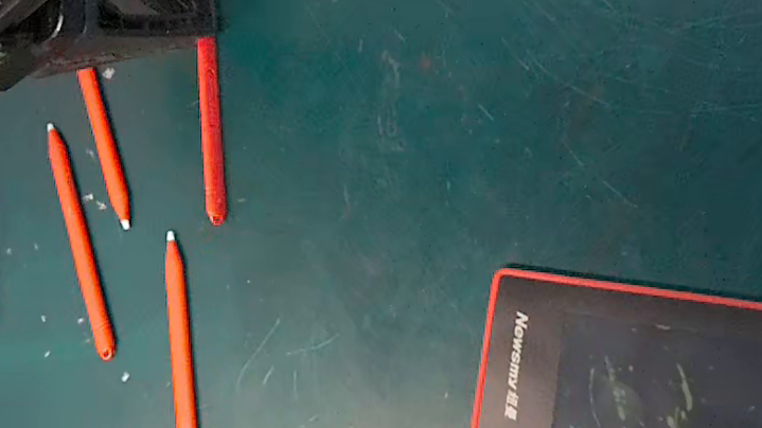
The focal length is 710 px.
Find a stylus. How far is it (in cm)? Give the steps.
Pixel: (59, 153)
Edges: (51, 124), (108, 360)
Size in pixels = sqrt((108 - 51)**2 + (360 - 124)**2) = 243 px
Actual size ~ 11.7 cm
Distance = focal length * actual size / size in pixels = 710 * 11.7 / 243 = 34.2 cm
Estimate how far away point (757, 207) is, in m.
0.254
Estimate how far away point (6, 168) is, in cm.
37.2
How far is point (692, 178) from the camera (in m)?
0.262
